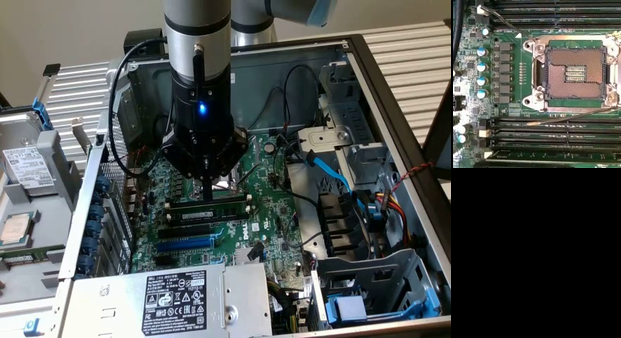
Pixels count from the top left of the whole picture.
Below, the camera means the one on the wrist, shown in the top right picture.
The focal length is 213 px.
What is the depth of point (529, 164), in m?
0.213
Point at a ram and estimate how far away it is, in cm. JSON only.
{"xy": [560, 155], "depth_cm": 19.9}
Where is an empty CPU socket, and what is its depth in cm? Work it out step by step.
Location: (574, 73)
Endpoints: (546, 73), (605, 73)
Span in the image = 605 - 546 = 59 px
Actual span ≈ 5.8 cm
Distance from the camera = focal length * actual span / span in the image = 213 * 5.8 / 59 = 20.9 cm
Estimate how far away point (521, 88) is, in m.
0.213
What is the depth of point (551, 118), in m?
0.212
